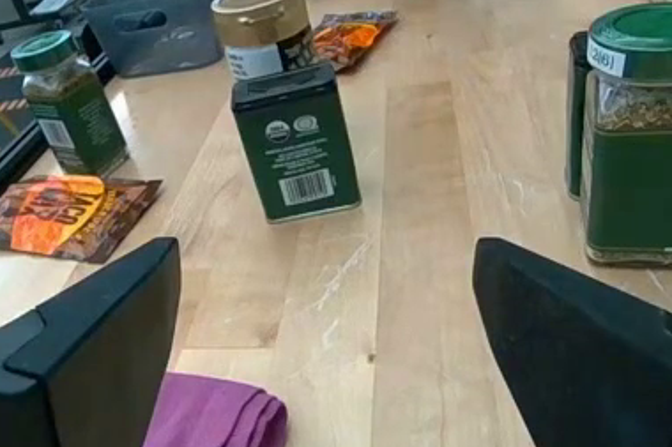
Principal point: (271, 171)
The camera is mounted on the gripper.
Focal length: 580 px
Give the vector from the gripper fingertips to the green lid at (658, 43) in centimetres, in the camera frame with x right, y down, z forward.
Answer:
12.7, -6.5, 9.2
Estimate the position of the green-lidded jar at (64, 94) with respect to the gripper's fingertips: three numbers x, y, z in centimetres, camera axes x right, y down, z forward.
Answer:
-15.7, -7.4, 29.6
